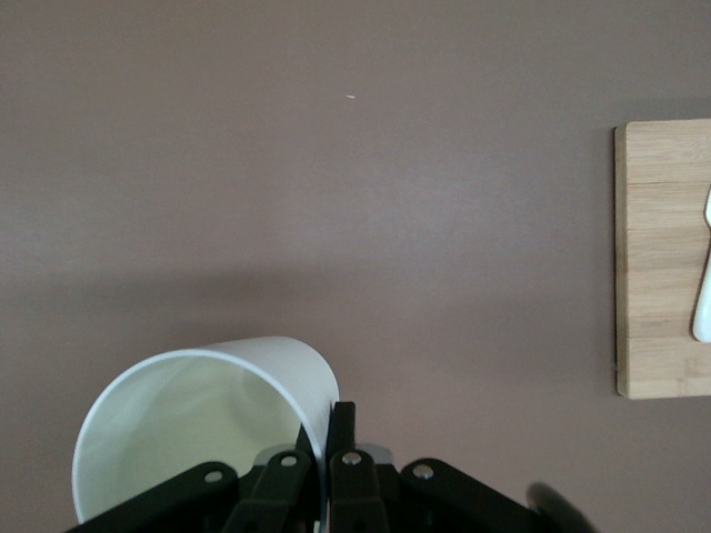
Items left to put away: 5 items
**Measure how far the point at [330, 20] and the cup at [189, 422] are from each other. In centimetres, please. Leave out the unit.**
32.1

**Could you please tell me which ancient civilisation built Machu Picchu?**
Machu Picchu was built by the Inca civilisation.

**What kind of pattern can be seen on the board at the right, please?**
A light wood grain

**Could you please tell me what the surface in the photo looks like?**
A plain, brownish-grey surface

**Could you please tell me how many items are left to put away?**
There are 5 items left to put away.

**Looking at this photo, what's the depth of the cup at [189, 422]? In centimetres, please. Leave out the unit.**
17.6

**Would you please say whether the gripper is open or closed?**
The gripper is closed on the rim of the white container.

